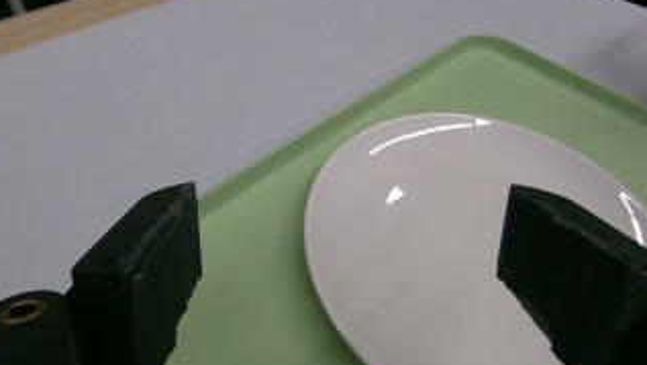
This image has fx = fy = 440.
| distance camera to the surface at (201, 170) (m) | 0.284 |
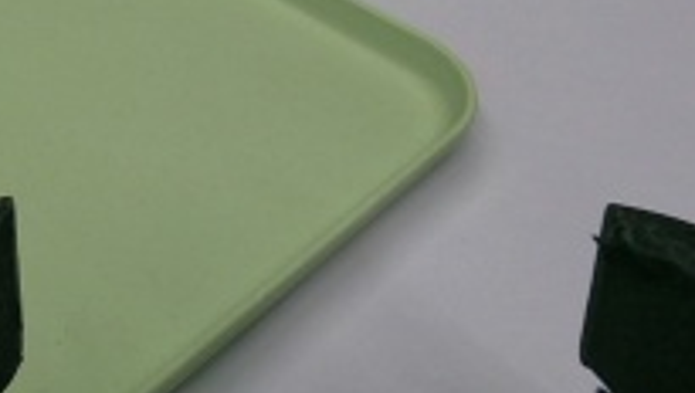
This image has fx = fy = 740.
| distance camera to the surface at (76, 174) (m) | 0.200 |
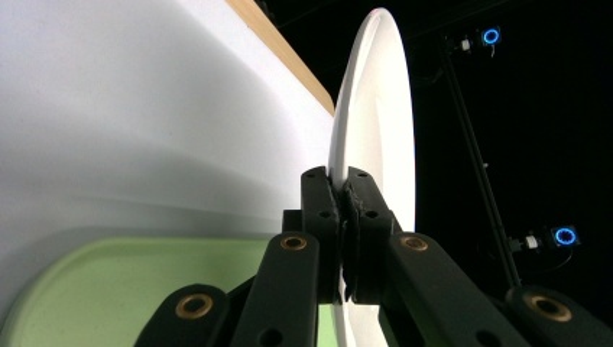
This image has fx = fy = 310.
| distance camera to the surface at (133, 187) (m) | 0.167 |
